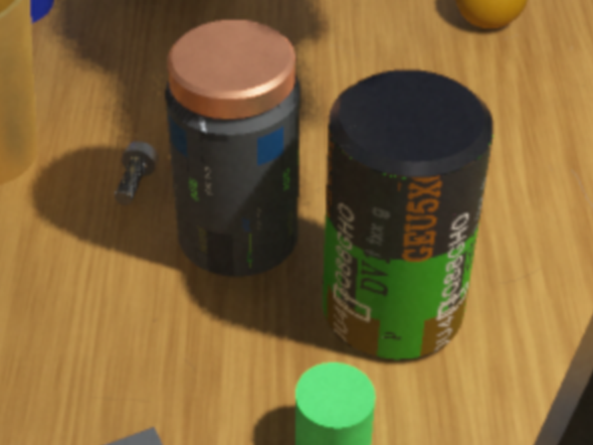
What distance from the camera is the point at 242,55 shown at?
510 millimetres

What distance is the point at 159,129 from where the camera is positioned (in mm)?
655

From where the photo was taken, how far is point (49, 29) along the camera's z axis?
2.372ft

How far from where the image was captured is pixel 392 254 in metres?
0.488

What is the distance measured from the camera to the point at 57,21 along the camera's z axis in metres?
0.729

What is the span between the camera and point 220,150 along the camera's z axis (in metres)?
0.510
